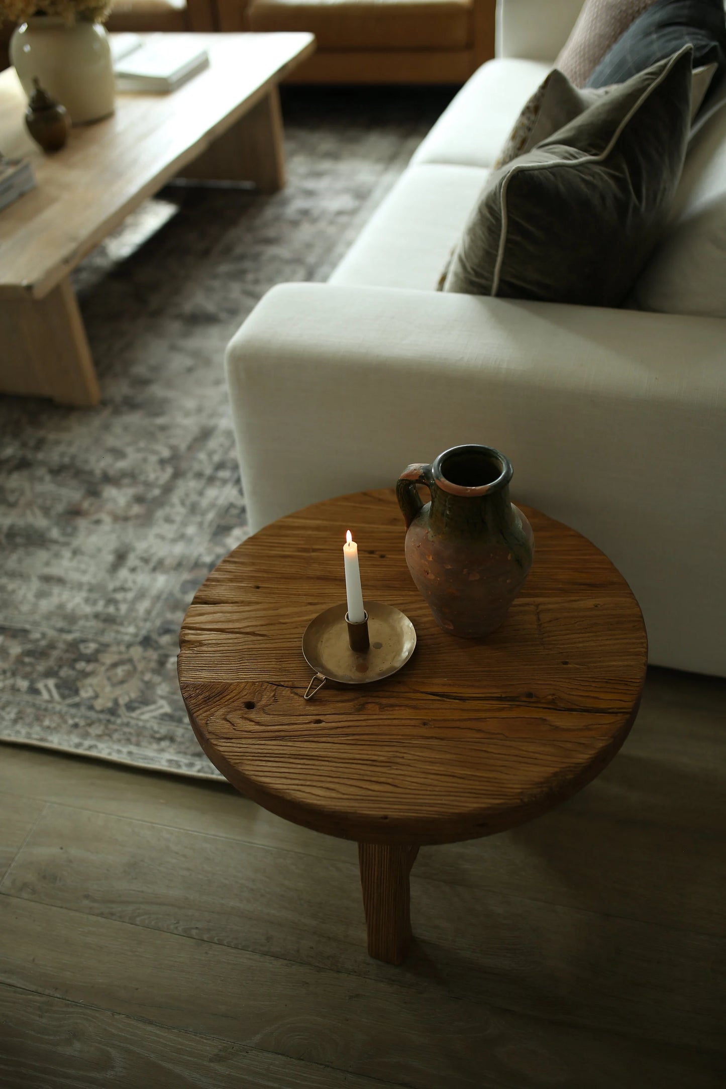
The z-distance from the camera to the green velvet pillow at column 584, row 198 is 182.1 cm.
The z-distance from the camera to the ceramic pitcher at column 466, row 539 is 158.7 cm.
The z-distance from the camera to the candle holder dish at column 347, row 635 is 168.5 cm.
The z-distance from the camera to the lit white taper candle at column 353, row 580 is 157.9 cm.
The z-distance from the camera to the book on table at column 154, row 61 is 350.3 cm.
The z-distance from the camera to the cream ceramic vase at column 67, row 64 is 310.0 cm.
